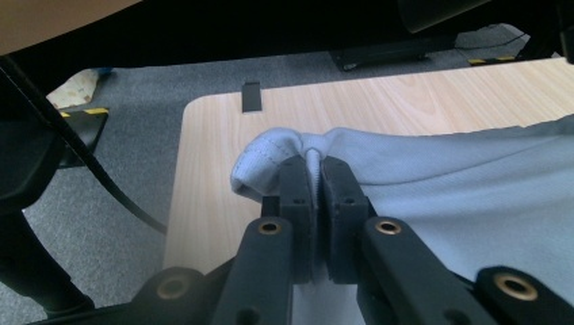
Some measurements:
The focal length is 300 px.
Q1. Depth to the point at (127, 46), please.
A1. Around 123.3 cm.

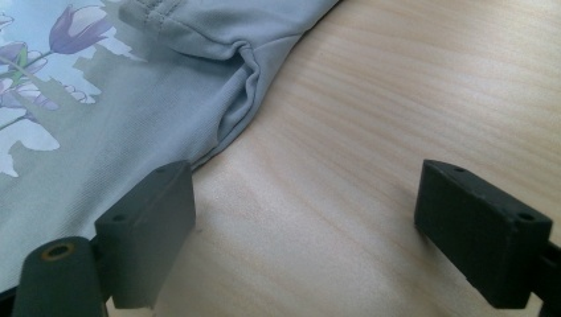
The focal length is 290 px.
Q2. Depth to the point at (338, 68), please.
A2. Around 13.9 cm.

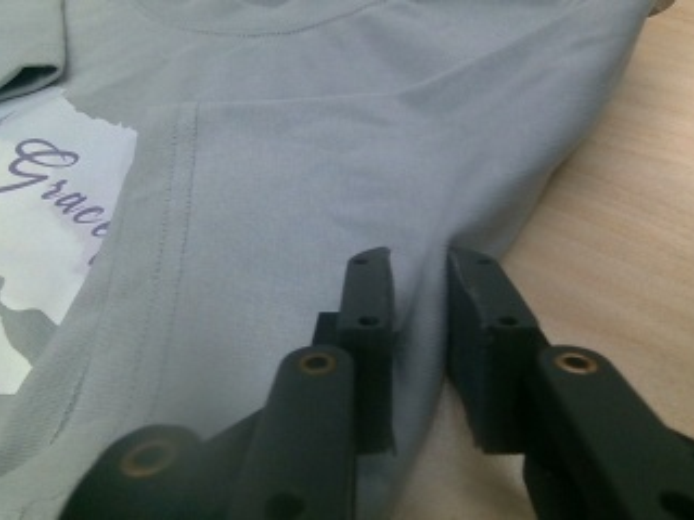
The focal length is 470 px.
Q3. Depth to the point at (248, 287), please.
A3. Around 10.3 cm.

